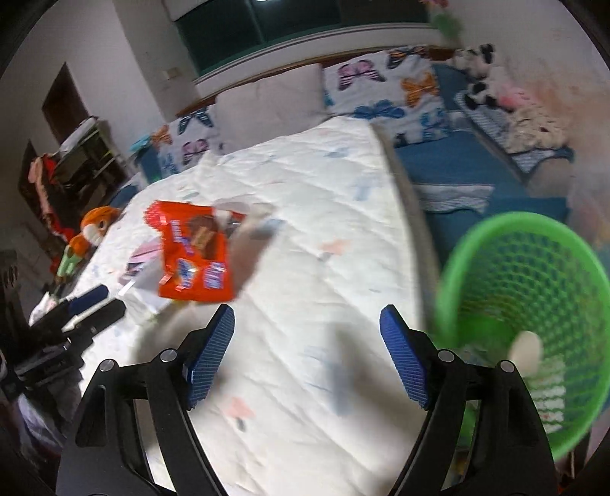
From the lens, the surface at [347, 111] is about 92.9 centimeters away.
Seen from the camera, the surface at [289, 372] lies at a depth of 17.3 centimeters.
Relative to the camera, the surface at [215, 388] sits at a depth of 17.6 centimeters.
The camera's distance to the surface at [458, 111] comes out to 87.0 centimeters.
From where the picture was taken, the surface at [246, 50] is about 142.2 centimeters away.
